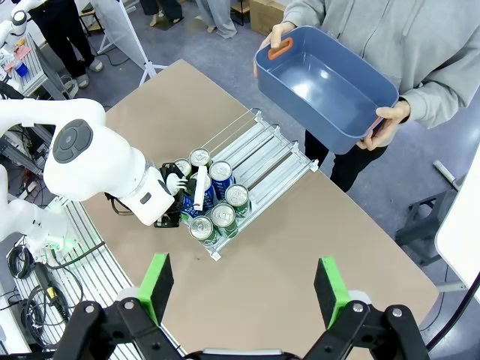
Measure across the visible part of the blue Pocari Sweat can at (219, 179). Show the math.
True span ≈ 4.9 cm
Endpoints: (212, 182), (233, 176)
Apparent span = √((233 - 212)² + (182 - 176)²) = 22 px
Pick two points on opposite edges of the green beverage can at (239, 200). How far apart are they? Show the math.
True span ≈ 4.5 cm
Endpoints: (228, 203), (248, 198)
Apparent span = √((248 - 228)² + (203 - 198)²) = 21 px
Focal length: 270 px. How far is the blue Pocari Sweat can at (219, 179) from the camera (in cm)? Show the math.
Depth = focal length · true span / apparent span = 270 · 4.9 / 22 = 60.1 cm
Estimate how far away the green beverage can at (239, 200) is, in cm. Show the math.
Depth = focal length · true span / apparent span = 270 · 4.5 / 21 = 57.9 cm
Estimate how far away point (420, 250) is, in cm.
141.9
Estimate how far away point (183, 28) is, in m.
2.29
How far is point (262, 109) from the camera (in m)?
1.89
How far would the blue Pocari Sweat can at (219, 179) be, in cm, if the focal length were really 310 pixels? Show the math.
Depth = focal length · true span / apparent span = 310 · 4.9 / 22 = 69.0 cm
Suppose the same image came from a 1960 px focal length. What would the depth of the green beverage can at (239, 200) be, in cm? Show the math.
Depth = focal length · true span / apparent span = 1960 · 4.5 / 21 = 420.0 cm
